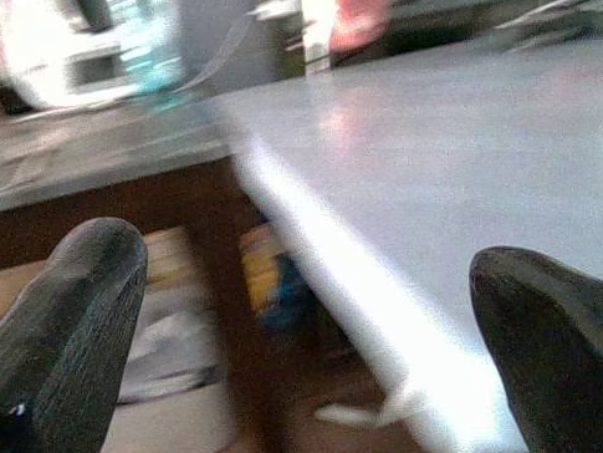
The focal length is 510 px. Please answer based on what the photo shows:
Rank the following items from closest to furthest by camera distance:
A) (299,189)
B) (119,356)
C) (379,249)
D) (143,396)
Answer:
(119,356)
(379,249)
(299,189)
(143,396)

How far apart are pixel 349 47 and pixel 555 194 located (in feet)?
2.016

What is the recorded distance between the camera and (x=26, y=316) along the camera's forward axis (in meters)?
0.064

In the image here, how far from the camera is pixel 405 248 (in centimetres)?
27.3

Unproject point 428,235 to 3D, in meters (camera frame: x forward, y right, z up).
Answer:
(0.282, 0.069, -0.005)

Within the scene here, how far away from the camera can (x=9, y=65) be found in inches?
40.30

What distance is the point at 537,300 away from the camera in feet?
0.267

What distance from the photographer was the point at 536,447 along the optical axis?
0.270 feet

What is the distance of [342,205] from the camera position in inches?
13.35

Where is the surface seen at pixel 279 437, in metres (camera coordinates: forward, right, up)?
(0.819, -0.037, -0.343)

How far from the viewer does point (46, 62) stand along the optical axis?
2.889 ft

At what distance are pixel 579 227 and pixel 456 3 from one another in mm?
790

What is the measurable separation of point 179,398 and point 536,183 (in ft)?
2.713

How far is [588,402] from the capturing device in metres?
0.070

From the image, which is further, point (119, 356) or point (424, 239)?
point (424, 239)

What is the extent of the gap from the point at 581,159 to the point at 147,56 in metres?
0.626

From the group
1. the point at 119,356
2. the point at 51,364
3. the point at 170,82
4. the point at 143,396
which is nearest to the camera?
the point at 51,364

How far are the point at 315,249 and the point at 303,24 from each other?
691mm

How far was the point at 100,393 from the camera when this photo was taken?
0.244 ft

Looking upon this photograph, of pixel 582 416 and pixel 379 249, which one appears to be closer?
pixel 582 416

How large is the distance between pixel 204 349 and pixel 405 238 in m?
0.769

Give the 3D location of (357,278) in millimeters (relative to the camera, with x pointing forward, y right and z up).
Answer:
(279, 30, -28)
